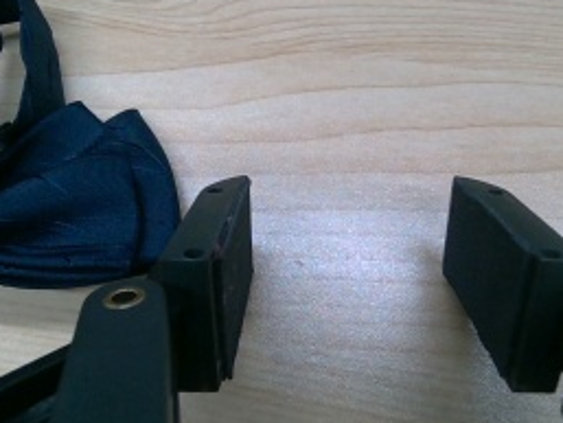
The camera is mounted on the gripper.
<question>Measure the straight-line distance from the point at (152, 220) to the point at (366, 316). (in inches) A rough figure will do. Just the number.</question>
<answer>2</answer>
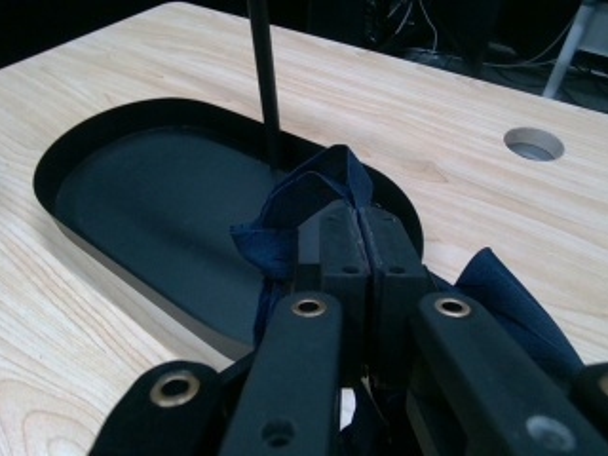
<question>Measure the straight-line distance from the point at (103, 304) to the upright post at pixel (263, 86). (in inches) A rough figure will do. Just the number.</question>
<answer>7</answer>
